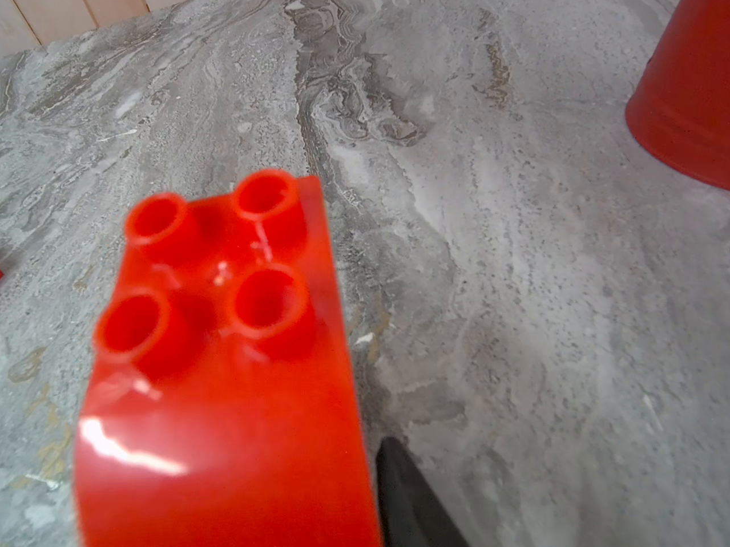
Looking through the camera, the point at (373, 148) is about 21.8 centimetres away.
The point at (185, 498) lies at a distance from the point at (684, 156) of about 22.5 centimetres.
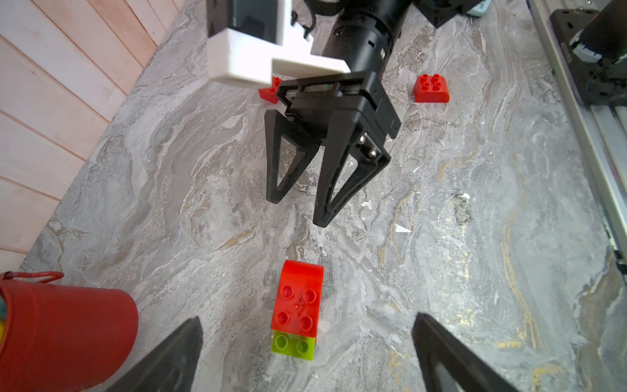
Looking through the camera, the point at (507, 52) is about 36.2 centimetres away.
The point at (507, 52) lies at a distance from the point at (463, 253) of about 34.3 centimetres.
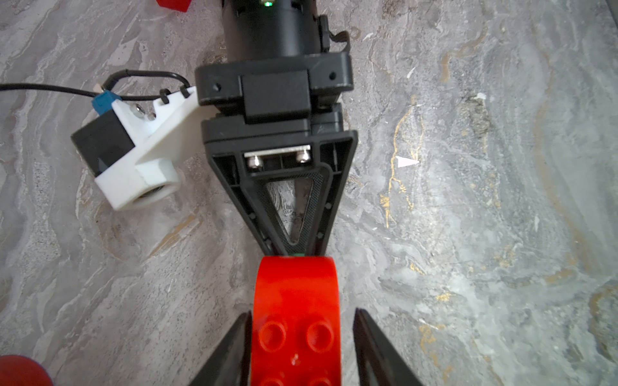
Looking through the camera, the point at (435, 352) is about 15.8 centimetres away.
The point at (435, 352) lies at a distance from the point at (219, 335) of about 16.0 centimetres.
